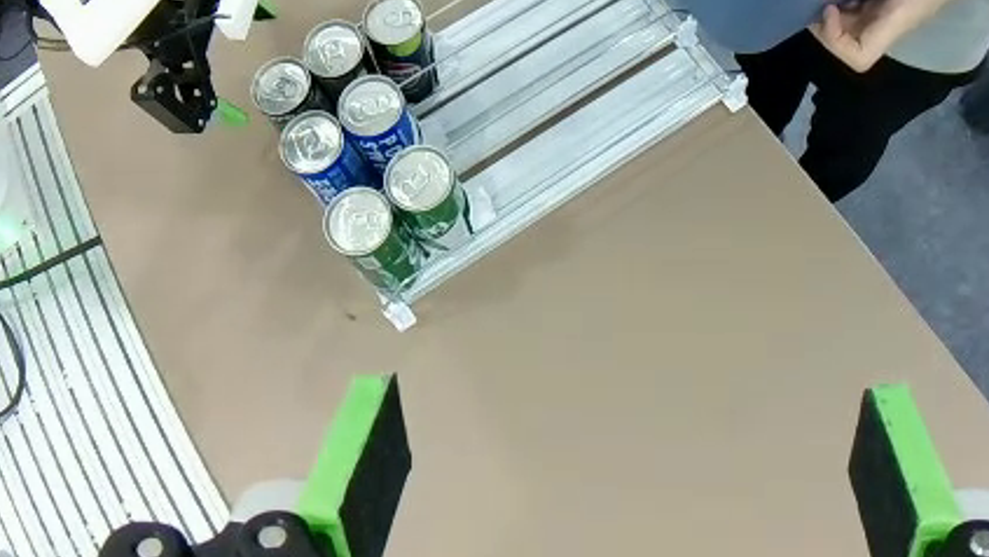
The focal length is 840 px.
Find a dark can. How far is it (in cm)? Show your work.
Pixel: (400, 45)
Endpoints: (373, 58), (430, 37)
Apparent size = sqrt((430 - 373)**2 + (58 - 37)**2) = 61 px
Real size ~ 5.2 cm
Distance from the camera = focal length * real size / apparent size = 840 * 5.2 / 61 = 71.6 cm
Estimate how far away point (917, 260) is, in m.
1.675
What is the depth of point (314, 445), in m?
0.665
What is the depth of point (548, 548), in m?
0.640
